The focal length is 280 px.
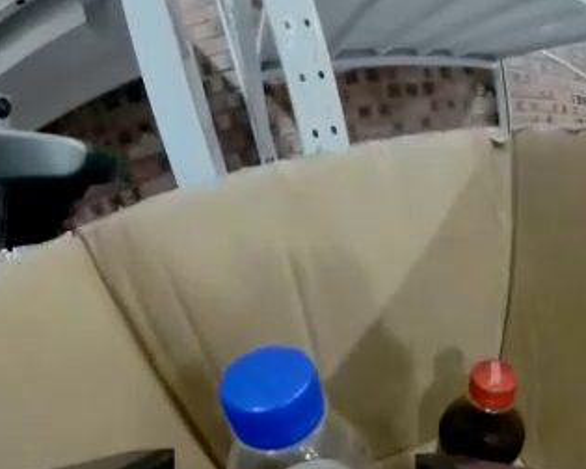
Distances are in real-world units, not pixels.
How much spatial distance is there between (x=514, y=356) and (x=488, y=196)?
0.458 feet

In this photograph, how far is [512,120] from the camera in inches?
38.72

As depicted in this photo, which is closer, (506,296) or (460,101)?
(506,296)

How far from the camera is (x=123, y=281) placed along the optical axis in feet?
0.566

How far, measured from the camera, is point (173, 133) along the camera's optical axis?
0.356 m

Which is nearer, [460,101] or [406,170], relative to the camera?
[406,170]

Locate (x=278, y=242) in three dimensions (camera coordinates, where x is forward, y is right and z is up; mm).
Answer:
(182, -9, -5)

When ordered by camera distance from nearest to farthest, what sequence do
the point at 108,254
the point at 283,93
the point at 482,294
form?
the point at 108,254
the point at 482,294
the point at 283,93

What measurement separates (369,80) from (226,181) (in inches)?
35.88

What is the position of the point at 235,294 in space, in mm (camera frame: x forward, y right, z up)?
(181, -38, -39)

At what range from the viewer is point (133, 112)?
772mm

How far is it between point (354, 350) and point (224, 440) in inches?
5.46

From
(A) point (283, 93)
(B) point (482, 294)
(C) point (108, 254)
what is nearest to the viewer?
(C) point (108, 254)

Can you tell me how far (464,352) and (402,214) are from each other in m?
0.133

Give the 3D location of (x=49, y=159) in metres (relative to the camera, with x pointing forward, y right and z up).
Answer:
(0.139, -0.139, 0.053)

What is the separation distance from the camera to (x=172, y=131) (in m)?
0.354

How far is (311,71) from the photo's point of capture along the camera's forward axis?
29.7 cm

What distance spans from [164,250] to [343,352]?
5.73 inches

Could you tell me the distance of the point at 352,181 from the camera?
0.185 metres

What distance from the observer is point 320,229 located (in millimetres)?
184

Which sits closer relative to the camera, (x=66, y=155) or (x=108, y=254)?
(x=66, y=155)

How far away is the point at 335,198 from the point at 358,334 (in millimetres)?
98

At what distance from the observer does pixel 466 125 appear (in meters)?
0.991
